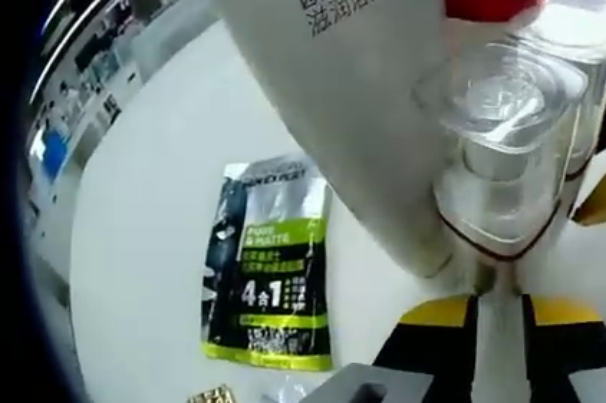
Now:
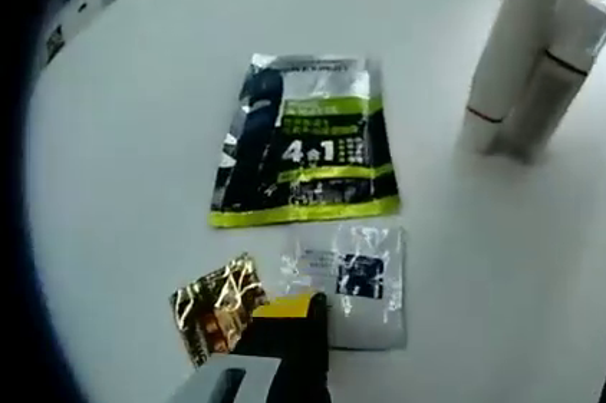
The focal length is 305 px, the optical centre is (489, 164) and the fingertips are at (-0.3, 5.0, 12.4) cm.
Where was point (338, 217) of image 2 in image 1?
[284, 367]
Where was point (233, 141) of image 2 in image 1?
[211, 272]
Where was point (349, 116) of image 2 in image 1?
[298, 247]
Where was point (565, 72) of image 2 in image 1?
[476, 251]
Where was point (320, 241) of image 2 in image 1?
[272, 389]
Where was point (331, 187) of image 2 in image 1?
[277, 336]
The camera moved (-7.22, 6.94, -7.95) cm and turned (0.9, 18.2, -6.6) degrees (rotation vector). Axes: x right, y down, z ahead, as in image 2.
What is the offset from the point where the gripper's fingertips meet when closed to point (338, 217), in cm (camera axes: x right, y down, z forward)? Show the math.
Match in image 1: (284, 367)
Lens distortion: too large to triangulate
Estimated depth ~ 14.4 cm
Right of the camera ~ -8.0 cm
Down from the camera ~ 2.8 cm
From the fingertips = (right, down, depth) - fingertips = (-8.0, 2.8, 14.4) - (-0.3, 5.0, 12.4) = (-7.7, -2.2, 2.0) cm
Between the fingers? no
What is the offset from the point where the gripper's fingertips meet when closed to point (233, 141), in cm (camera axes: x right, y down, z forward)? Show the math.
Match in image 1: (211, 272)
Lens distortion: too large to triangulate
Estimated depth ~ 14.5 cm
Right of the camera ~ -16.6 cm
Down from the camera ~ -1.5 cm
From the fingertips = (right, down, depth) - fingertips = (-16.6, -1.5, 14.5) - (-0.3, 5.0, 12.4) = (-16.3, -6.5, 2.1) cm
Between the fingers? no
